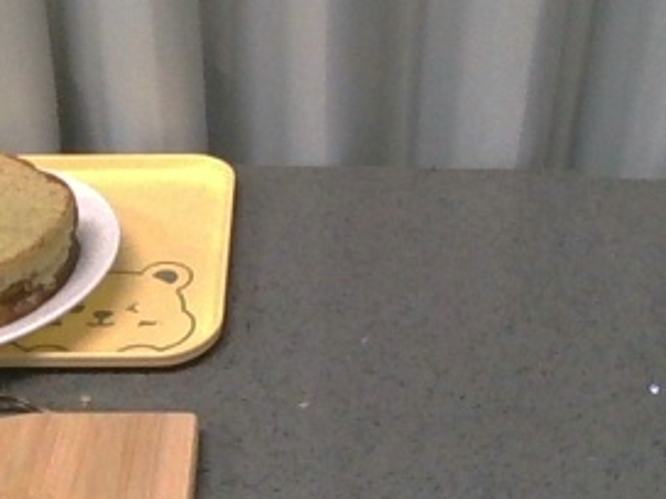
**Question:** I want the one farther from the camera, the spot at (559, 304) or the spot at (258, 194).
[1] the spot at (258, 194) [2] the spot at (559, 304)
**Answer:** 1

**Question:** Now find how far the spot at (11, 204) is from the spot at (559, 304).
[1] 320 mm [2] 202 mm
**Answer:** 1

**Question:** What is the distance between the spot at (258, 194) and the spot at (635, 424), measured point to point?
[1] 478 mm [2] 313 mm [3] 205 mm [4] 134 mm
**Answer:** 2

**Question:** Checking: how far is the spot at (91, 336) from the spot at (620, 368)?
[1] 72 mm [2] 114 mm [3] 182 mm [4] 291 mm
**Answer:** 4

